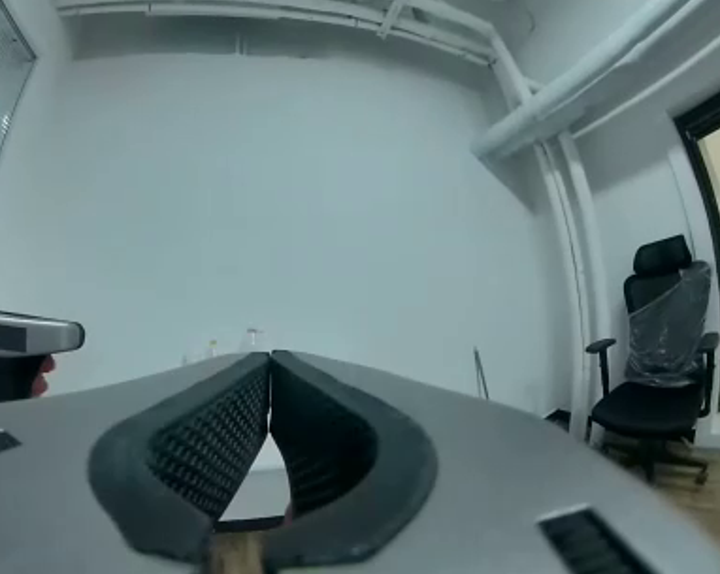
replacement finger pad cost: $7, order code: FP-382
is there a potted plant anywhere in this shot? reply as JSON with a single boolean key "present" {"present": false}
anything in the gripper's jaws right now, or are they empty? nothing, looks empty
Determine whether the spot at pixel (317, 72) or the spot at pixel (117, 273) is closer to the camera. Between the spot at pixel (317, 72) and the spot at pixel (117, 273), the one more in the foreground is the spot at pixel (117, 273).
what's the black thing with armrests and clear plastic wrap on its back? an office chair
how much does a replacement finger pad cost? $7
